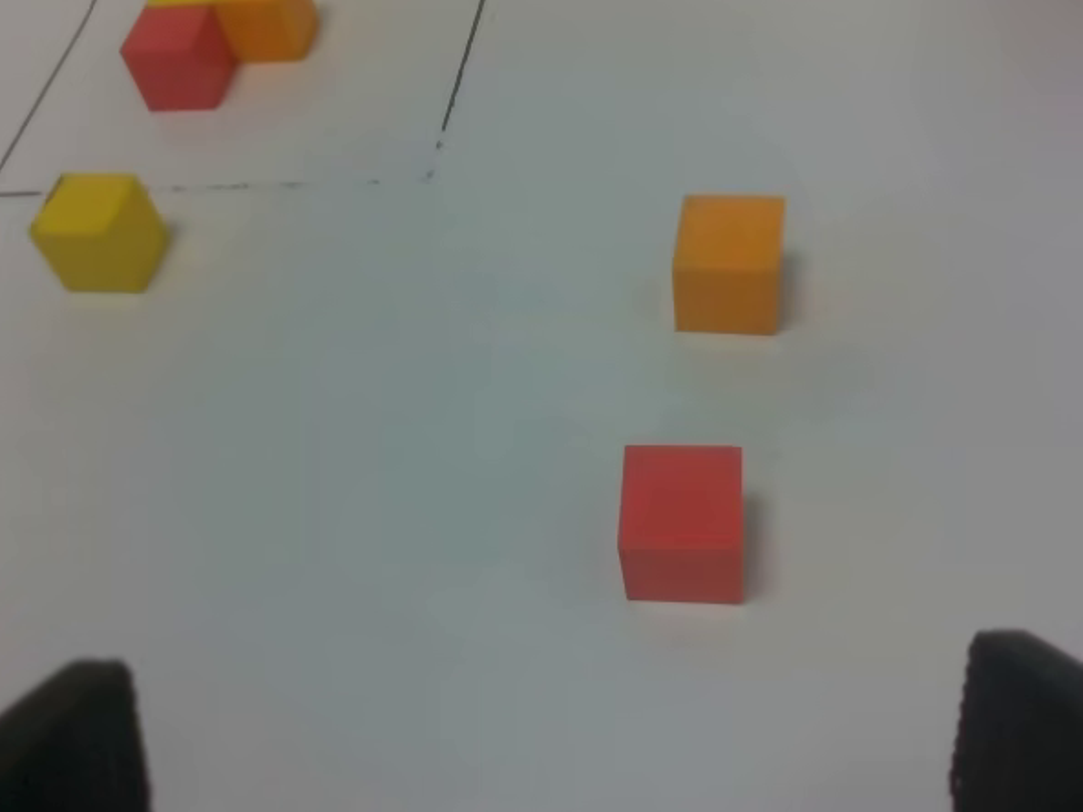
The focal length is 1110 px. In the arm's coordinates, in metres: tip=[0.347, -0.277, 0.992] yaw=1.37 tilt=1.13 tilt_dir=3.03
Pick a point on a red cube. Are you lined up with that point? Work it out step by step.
Red cube: at (682, 520)
Spot straight below the gripper: below the picture
Offset right in the picture: about 0.031 m
Offset up in the picture: about 0.159 m
Picture right, in the arm's axes = (cos(yaw), sin(yaw)) = (cos(1.37), sin(1.37)) = (0.199, 0.980)
Picture up, in the arm's axes = (-sin(yaw), cos(yaw)) = (-0.980, 0.199)
Move = offset right * picture right + offset up * picture up = 0.031 * (0.199, 0.980) + 0.159 * (-0.980, 0.199) = (-0.150, 0.062) m
Target = tip + move = (0.347, -0.277) + (-0.150, 0.062) = (0.197, -0.215) m
Length of the move = sqrt((-0.150)^2 + 0.062^2) = 0.162 m
Lined up (within 0.02 m)? 0.162 >= 0.02, so no
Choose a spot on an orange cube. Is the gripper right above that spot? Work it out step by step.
Orange cube: at (731, 261)
Spot straight below the gripper: below the picture
Offset right in the picture: about 0.064 m
Offset up in the picture: about 0.271 m
Picture right, in the arm's axes = (cos(yaw), sin(yaw)) = (cos(1.37), sin(1.37)) = (0.199, 0.980)
Picture up, in the arm's axes = (-sin(yaw), cos(yaw)) = (-0.980, 0.199)
Move = offset right * picture right + offset up * picture up = 0.064 * (0.199, 0.980) + 0.271 * (-0.980, 0.199) = (-0.253, 0.117) m
Target = tip + move = (0.347, -0.277) + (-0.253, 0.117) = (0.094, -0.160) m
Length of the move = sqrt((-0.253)^2 + 0.117^2) = 0.279 m
Lined up (within 0.02 m)? 0.279 >= 0.02, so no
